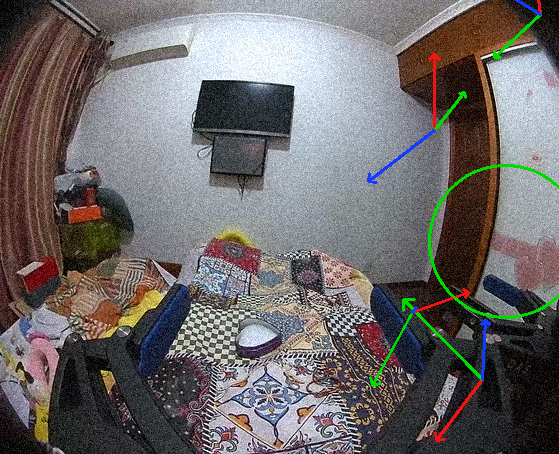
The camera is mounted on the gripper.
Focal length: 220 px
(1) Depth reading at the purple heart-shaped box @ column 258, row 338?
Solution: about 0.42 metres
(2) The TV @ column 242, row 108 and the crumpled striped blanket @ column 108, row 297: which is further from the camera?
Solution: the TV
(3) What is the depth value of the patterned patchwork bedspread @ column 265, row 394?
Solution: about 0.25 metres
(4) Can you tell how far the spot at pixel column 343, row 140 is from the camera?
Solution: about 1.61 metres
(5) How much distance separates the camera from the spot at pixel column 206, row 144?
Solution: about 1.50 metres
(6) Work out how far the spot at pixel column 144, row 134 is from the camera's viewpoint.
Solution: about 1.40 metres
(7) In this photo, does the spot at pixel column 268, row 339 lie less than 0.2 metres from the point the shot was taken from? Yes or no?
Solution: no
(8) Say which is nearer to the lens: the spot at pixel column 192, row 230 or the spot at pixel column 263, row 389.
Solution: the spot at pixel column 263, row 389
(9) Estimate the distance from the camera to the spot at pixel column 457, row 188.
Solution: about 1.59 metres
